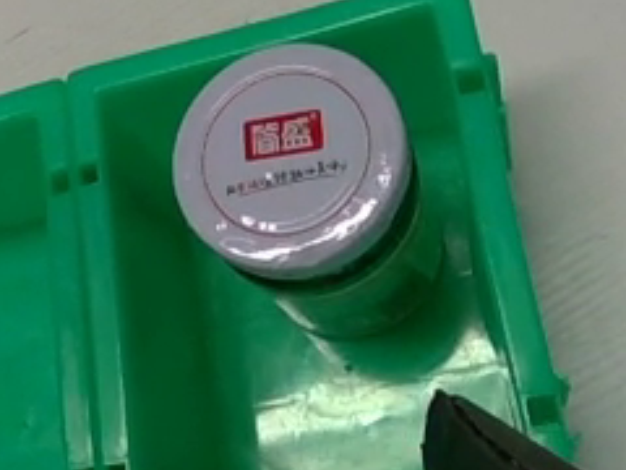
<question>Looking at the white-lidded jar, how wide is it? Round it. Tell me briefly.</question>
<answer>The white-lidded jar is approximately 6 centimetres in width.</answer>
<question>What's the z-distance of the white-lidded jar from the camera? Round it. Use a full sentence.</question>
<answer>The distance from the camera to the white-lidded jar comes out to 26 centimetres.</answer>
